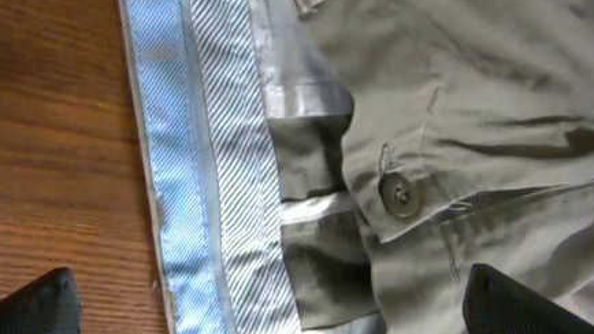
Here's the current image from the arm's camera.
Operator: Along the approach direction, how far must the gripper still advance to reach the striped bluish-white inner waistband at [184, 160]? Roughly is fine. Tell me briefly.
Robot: Estimated 2 inches.
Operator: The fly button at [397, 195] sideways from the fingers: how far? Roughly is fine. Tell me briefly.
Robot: Estimate: 2 inches to the right.
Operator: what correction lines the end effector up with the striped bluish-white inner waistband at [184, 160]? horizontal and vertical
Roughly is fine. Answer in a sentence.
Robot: Shift it 1 inch to the left and 0 inches up.
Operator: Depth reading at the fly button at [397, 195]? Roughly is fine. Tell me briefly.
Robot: Roughly 6 inches from the viewpoint.
